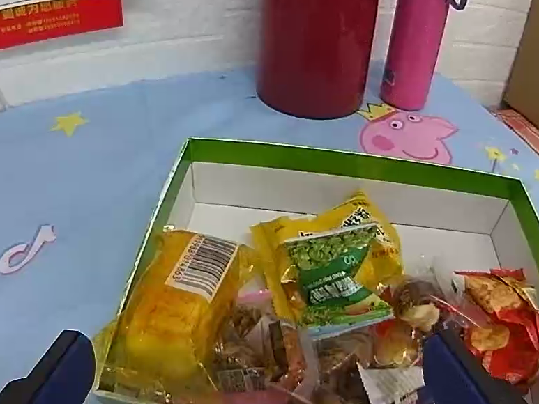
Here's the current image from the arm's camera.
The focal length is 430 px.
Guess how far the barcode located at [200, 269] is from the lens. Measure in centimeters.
20.8 centimeters.

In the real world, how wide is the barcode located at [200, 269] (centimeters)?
2.3 centimeters.

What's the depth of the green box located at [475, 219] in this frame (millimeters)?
348 millimeters.

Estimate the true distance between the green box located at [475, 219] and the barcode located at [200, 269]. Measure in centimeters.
26.2 centimeters.

